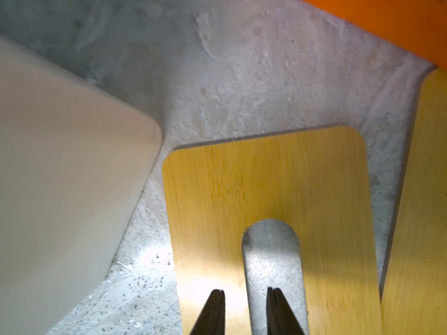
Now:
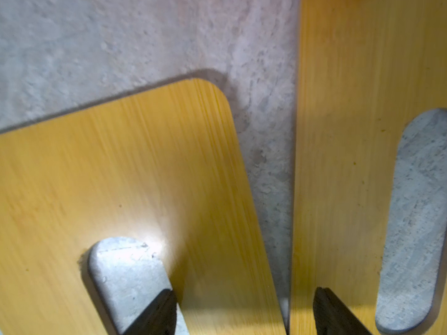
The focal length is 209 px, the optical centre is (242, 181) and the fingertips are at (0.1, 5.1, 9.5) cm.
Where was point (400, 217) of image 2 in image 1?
out of view
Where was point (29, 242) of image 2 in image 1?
[216, 213]
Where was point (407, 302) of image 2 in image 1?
out of view
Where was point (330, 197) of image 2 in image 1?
[426, 217]
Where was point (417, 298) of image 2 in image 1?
out of view
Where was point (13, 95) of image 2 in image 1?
[229, 121]
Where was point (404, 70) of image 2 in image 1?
out of view
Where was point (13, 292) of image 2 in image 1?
[192, 246]
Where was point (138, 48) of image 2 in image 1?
[309, 102]
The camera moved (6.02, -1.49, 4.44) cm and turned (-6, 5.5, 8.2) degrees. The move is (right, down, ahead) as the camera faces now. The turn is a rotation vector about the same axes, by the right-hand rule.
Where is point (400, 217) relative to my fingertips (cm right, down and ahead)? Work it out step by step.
In image 1: out of view, so can't triangulate
Depth by eye ~ 10.3 cm
Right of the camera = (x - centre x) * depth / focal length = (400 - 242) * 10.3 / 209 = 7.8 cm
Down from the camera = (y - centre y) * depth / focal length = (217 - 181) * 10.3 / 209 = 1.8 cm
Offset = (right, down, depth) - fingertips = (7.8, 1.8, 10.3) - (0.1, 5.1, 9.5) = (7.7, -3.3, 0.8) cm
Between the fingers? no
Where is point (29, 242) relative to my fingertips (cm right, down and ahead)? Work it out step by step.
In image 1: (216, 213)
Lens distortion: small
Corrected for the turn = (216, 213) rotated by (6, -5.5, -8.2) degrees = (199, 196)
Parallax in x = 199 - 29 = 170 px
Pixels from centre = 199 - 242 = -43 px
Depth = (focal length * move right - pixels from centre * move ahead) / parallax = (209 * 6.02 - (-43) * 4.44) / 170 = (1258.18 - (-190.92)) / 170 = 1449.1 / 170 = 8.5 cm
Right of the camera ~ -8.7 cm
Down from the camera ~ 2.3 cm
Offset = (right, down, depth) - fingertips = (-8.7, 2.3, 8.5) - (0.1, 5.1, 9.5) = (-8.8, -2.8, -1.0) cm
Between the fingers? no
